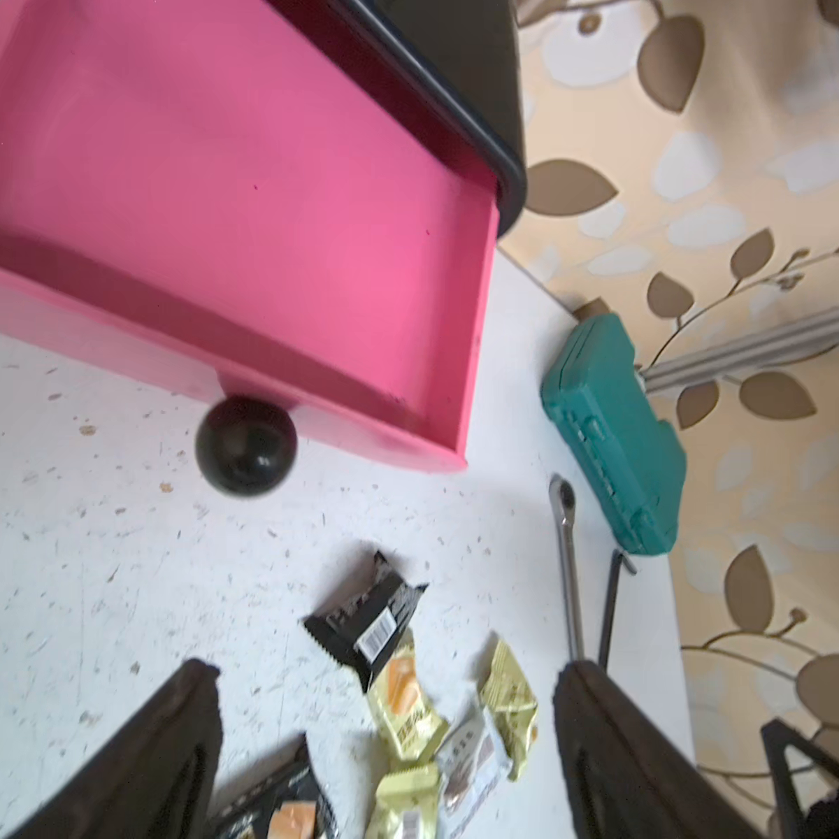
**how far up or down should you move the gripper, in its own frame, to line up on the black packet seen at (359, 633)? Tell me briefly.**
It's 141 mm down in the gripper's frame.

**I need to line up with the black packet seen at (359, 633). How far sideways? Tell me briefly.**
I'd say 19 mm left.

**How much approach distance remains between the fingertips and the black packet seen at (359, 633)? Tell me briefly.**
About 128 mm.

